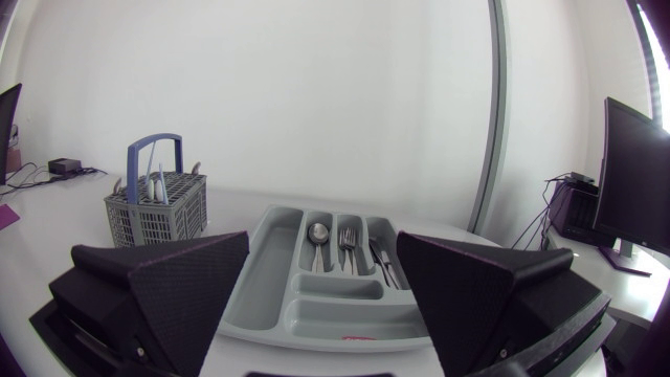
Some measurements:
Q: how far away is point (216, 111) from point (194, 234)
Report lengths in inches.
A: ~19.2 inches
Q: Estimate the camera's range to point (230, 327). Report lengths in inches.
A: ~8.2 inches
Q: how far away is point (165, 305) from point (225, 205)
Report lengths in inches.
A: ~26.0 inches
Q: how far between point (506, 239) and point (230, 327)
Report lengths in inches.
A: ~49.2 inches
